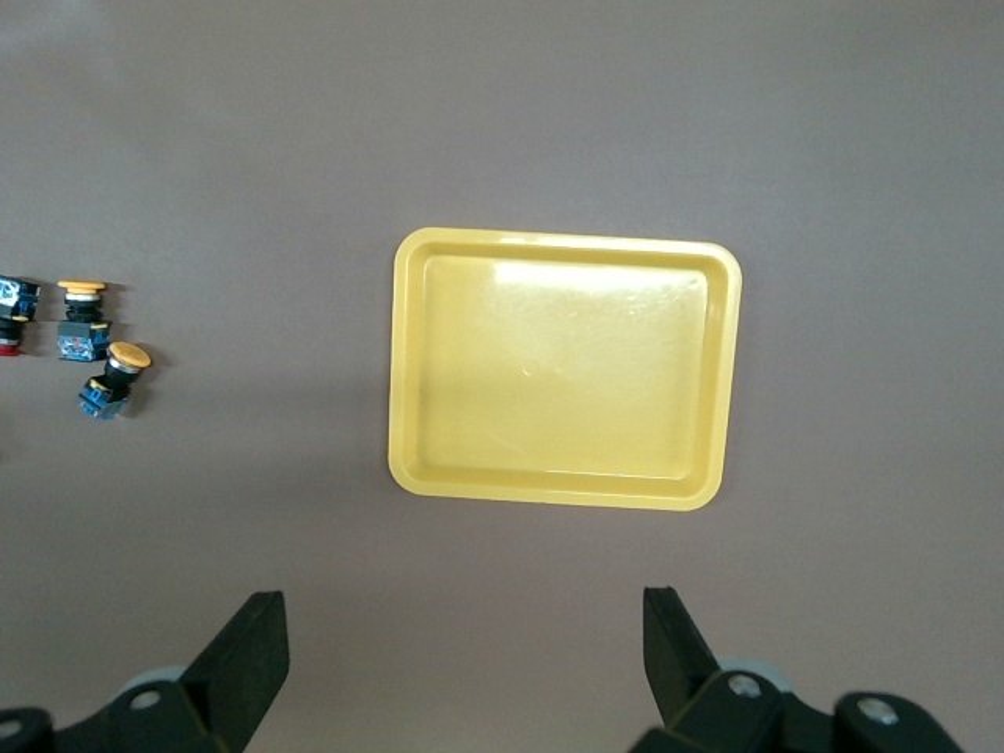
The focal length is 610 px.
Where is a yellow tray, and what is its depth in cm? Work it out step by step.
Location: (562, 361)
Endpoints: (393, 359), (731, 379)
Size in pixels = √((731 - 393)² + (379 - 359)²) = 339 px
True size ≈ 33.1 cm
Depth = focal length · true size / size in pixels = 610 · 33.1 / 339 = 59.6 cm
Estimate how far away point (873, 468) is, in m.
0.62
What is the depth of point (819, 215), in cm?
59.2
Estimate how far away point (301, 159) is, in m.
0.60
